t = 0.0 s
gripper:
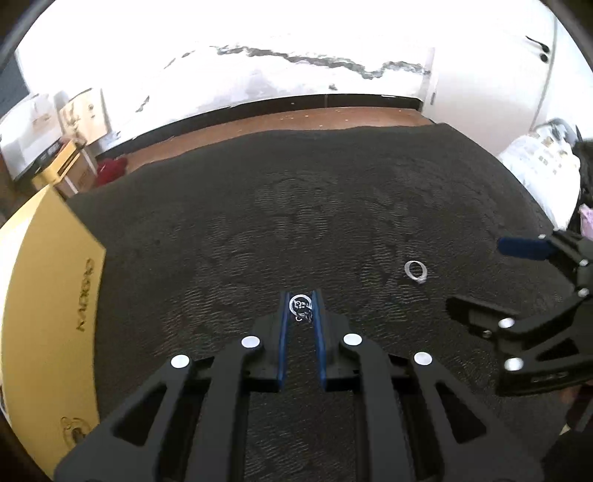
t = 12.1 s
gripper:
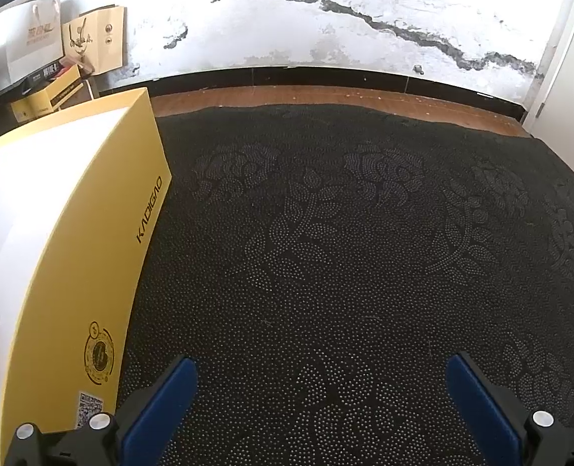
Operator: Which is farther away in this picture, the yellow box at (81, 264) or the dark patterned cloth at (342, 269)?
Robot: The dark patterned cloth.
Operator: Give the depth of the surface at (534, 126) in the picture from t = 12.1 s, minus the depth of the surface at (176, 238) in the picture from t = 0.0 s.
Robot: 1.102 m.
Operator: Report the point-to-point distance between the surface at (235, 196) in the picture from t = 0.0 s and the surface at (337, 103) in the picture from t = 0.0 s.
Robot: 1.462 m.
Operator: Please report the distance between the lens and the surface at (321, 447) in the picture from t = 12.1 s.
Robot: 0.156 m.
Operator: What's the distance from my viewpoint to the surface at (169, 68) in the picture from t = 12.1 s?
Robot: 1.356 m.
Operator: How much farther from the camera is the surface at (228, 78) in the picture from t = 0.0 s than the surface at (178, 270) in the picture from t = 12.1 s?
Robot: 0.806 m.
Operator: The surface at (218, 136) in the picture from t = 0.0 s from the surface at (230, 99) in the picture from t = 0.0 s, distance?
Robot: 0.268 m.
